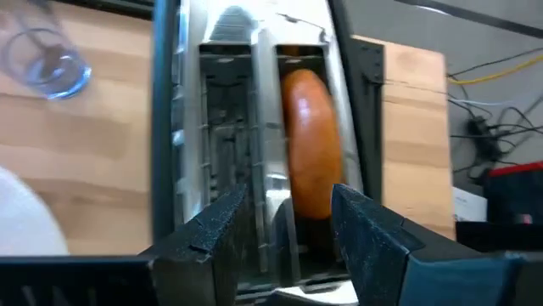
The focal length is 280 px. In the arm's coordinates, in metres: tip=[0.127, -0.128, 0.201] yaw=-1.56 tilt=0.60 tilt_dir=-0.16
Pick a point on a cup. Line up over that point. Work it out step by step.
Cup: at (42, 62)
Going straight down, the gripper lands at: (283, 204)
Gap right in the picture: about -0.237 m
Gap up in the picture: about 0.157 m
Picture right, in the arm's axes = (cos(yaw), sin(yaw)) = (cos(-1.56), sin(-1.56)) = (0.011, -1.000)
Picture up, in the arm's axes = (-sin(yaw), cos(yaw)) = (1.000, 0.011)
Move = gap right * picture right + gap up * picture up = -0.237 * (0.011, -1.000) + 0.157 * (1.000, 0.011) = (0.154, 0.239) m
Target = tip + move = (0.127, -0.128) + (0.154, 0.239) = (0.281, 0.111) m
Distance to move = sqrt(0.154^2 + 0.239^2) = 0.284 m
Lined up to begin with (within 0.02 m)? 0.284 >= 0.02, so no
